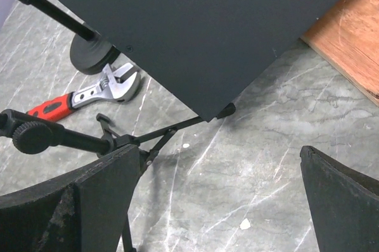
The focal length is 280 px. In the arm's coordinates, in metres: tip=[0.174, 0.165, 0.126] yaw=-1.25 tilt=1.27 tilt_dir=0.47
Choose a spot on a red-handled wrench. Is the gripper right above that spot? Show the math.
Red-handled wrench: at (82, 99)
Going straight down, the gripper lands at: (280, 179)
Gap right in the image ≈ -0.280 m
Gap up in the image ≈ 0.131 m
Image right, in the arm's axes = (cos(yaw), sin(yaw)) = (cos(-1.25), sin(-1.25)) = (0.315, -0.949)
Image up, in the arm's axes = (-sin(yaw), cos(yaw)) = (0.949, 0.315)
Move = gap right * image right + gap up * image up = -0.280 * (0.315, -0.949) + 0.131 * (0.949, 0.315) = (0.036, 0.307) m
Goal = tip + move = (0.174, 0.165) + (0.036, 0.307) = (0.210, 0.472) m
Distance to move = sqrt(0.036^2 + 0.307^2) = 0.309 m
Lined up (within 0.02 m)? 0.309 >= 0.02, so no
